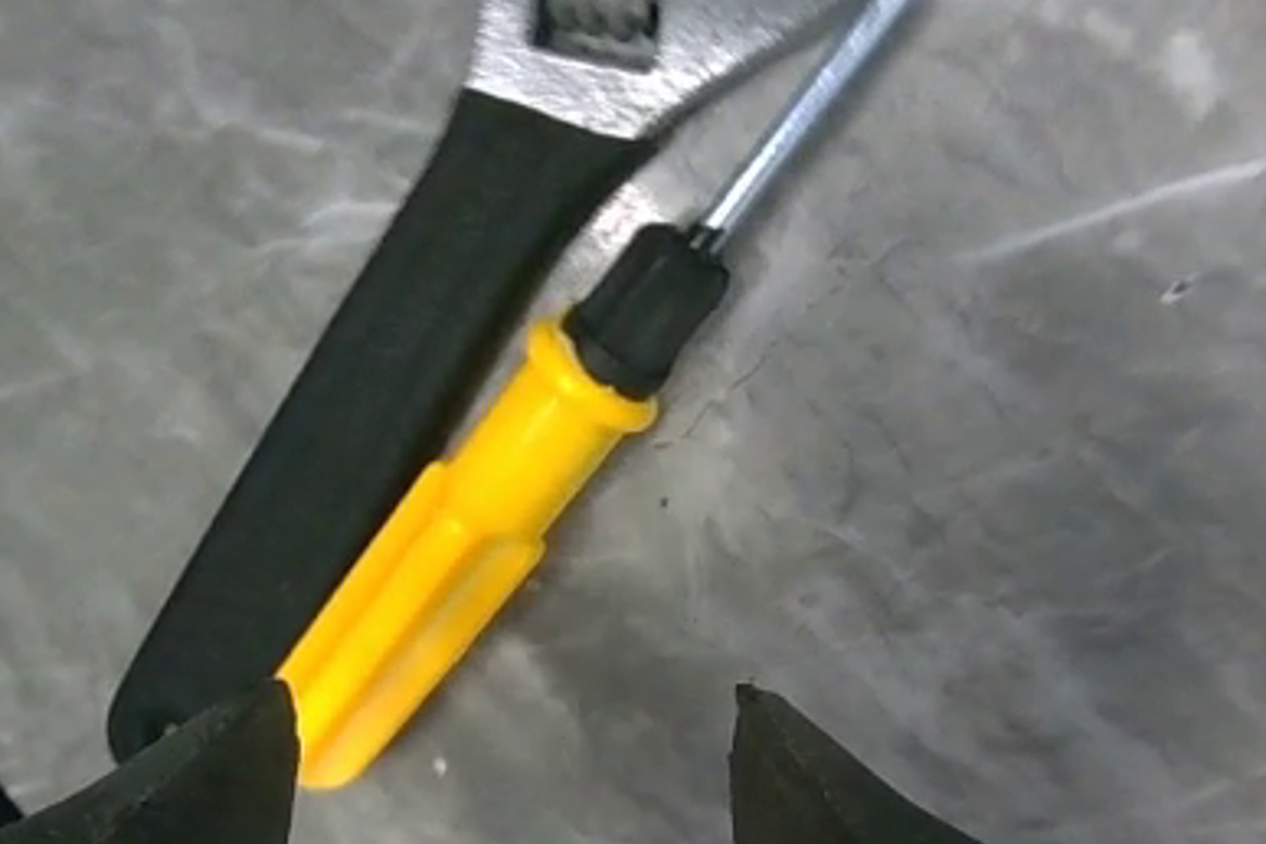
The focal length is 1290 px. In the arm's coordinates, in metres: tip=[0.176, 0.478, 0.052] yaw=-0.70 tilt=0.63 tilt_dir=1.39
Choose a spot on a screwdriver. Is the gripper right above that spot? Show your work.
Screwdriver: at (466, 534)
Where the gripper would land: (608, 604)
Error right in the picture ≈ -0.014 m
Error up in the picture ≈ 0.014 m
Picture right, in the arm's axes = (cos(yaw), sin(yaw)) = (cos(-0.70), sin(-0.70)) = (0.765, -0.644)
Picture up, in the arm's axes = (-sin(yaw), cos(yaw)) = (0.644, 0.765)
Move = error right * picture right + error up * picture up = -0.014 * (0.765, -0.644) + 0.014 * (0.644, 0.765) = (-0.002, 0.020) m
Target = tip + move = (0.176, 0.478) + (-0.002, 0.020) = (0.174, 0.498) m
Distance to move = sqrt((-0.002)^2 + 0.020^2) = 0.02010 m
Lined up (within 0.02 m)? 0.02010 >= 0.02, so no
